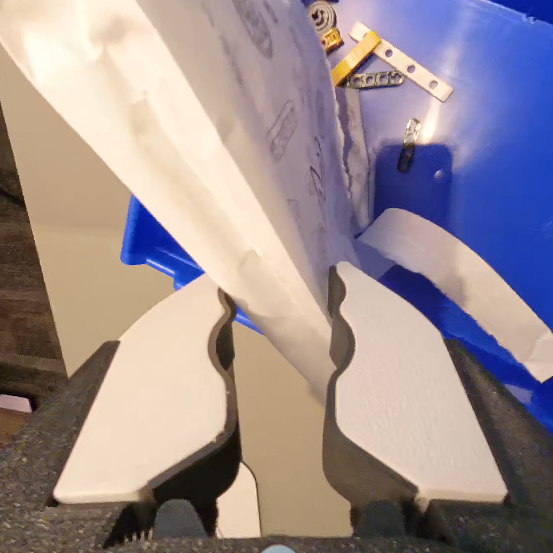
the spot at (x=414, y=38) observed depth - 0.24 m.
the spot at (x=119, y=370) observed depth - 0.08 m.
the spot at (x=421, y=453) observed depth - 0.07 m.
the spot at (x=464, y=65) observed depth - 0.24 m.
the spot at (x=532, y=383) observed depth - 0.26 m.
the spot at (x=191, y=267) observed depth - 0.24 m.
